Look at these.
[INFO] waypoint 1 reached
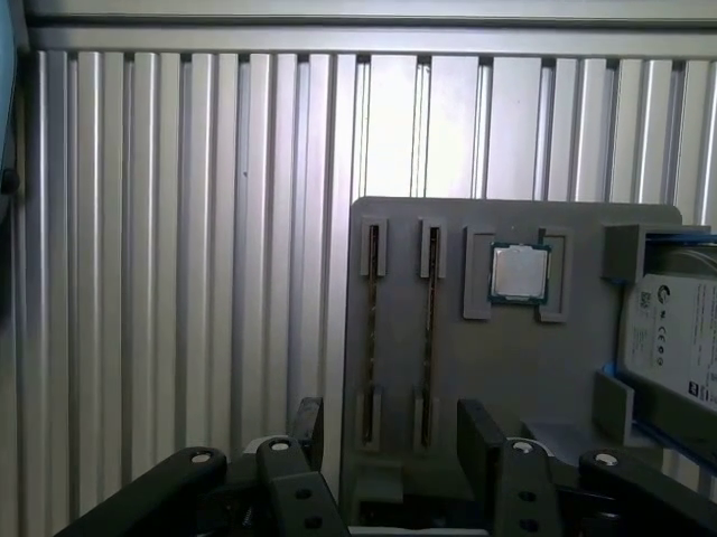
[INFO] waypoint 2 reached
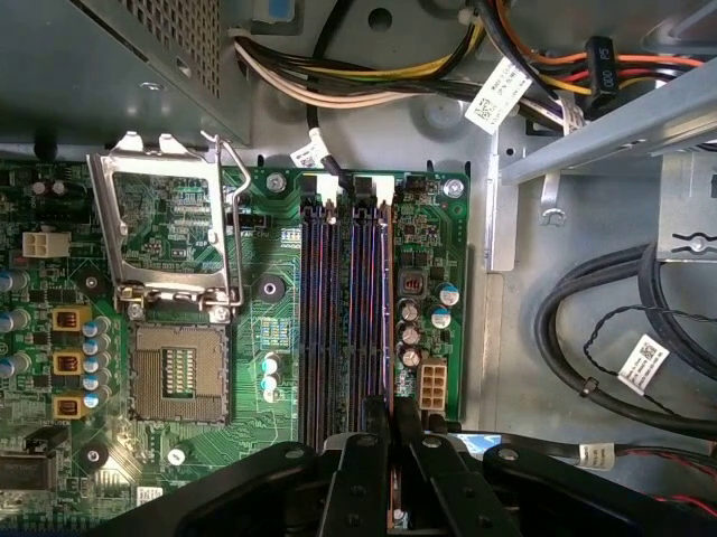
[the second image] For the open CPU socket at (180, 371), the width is 4.0cm.
